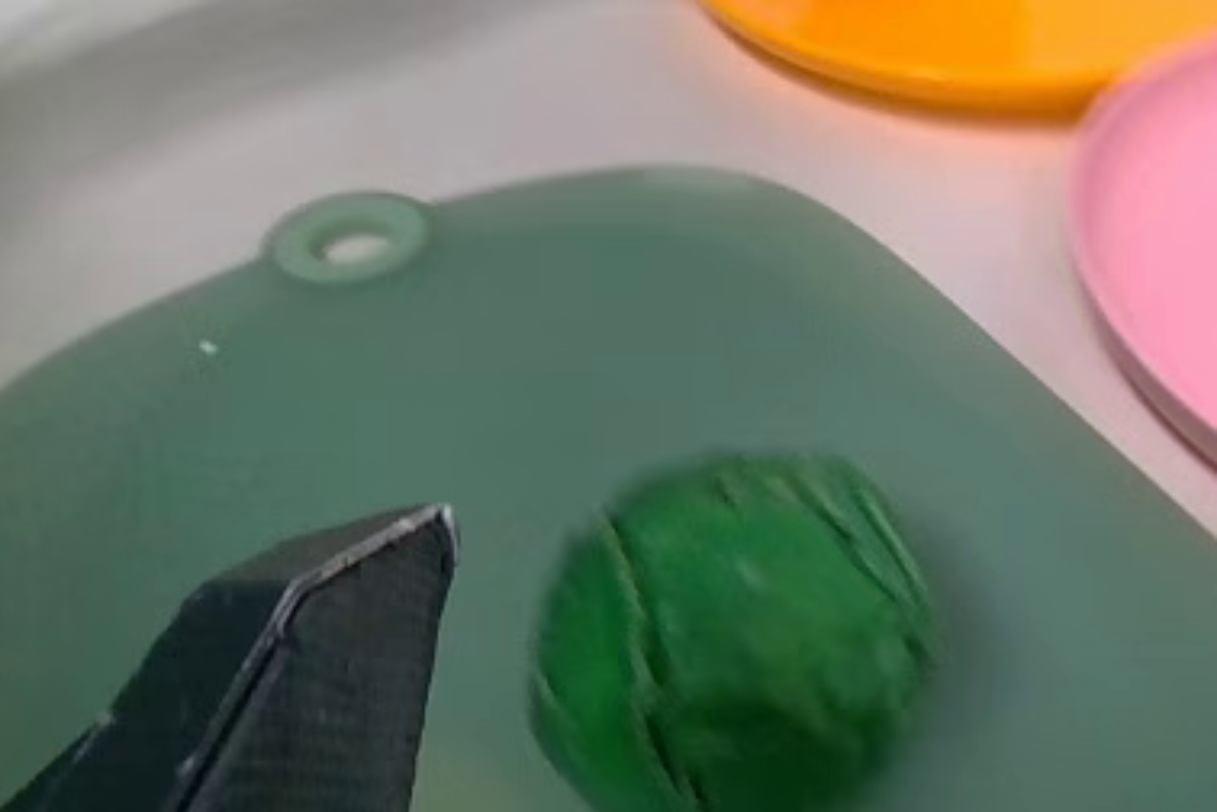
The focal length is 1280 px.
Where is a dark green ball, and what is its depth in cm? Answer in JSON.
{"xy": [738, 626], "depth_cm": 17.2}
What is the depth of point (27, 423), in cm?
25.9
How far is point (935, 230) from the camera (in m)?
0.31
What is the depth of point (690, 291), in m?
0.29
